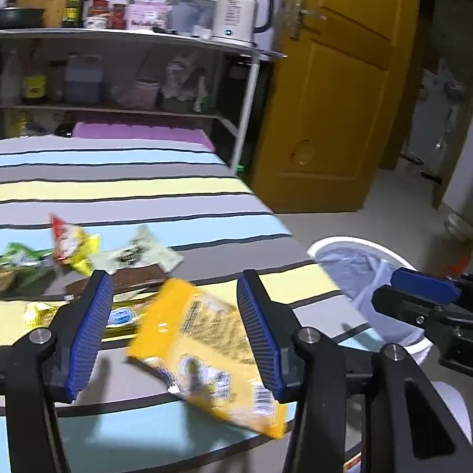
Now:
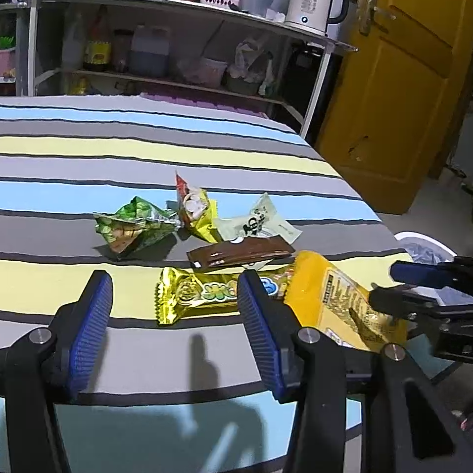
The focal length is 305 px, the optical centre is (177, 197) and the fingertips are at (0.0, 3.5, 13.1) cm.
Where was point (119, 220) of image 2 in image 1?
out of view
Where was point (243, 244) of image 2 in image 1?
[115, 276]
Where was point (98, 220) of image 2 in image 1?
out of view
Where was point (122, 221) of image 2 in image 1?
out of view
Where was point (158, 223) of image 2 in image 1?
[20, 266]
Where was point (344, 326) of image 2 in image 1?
[210, 351]
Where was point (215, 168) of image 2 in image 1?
[109, 201]
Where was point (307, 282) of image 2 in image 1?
[167, 310]
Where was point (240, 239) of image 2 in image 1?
[112, 271]
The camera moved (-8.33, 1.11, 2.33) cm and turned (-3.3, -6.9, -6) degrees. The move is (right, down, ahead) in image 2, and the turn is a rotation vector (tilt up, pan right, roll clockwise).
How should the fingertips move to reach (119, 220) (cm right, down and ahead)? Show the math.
Match in image 1: out of view, so can't triangulate
Depth ≈ 19.6 cm
Right of the camera = (x - centre x) * depth / focal length = (119 - 177) * 19.6 / 305 = -3.7 cm
Down from the camera = (y - centre y) * depth / focal length = (220 - 197) * 19.6 / 305 = 1.5 cm
Offset = (right, down, depth) - fingertips = (-3.7, 1.5, 19.6) - (0.0, 3.5, 13.1) = (-3.7, -2.0, 6.5) cm
Between the fingers? no
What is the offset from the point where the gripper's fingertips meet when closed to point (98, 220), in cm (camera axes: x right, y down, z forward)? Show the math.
Match in image 1: out of view, so can't triangulate
Depth ≈ 19.9 cm
Right of the camera ≈ -5.3 cm
Down from the camera ≈ 1.6 cm
Offset = (right, down, depth) - fingertips = (-5.3, 1.6, 19.9) - (0.0, 3.5, 13.1) = (-5.3, -1.9, 6.8) cm
Between the fingers? no
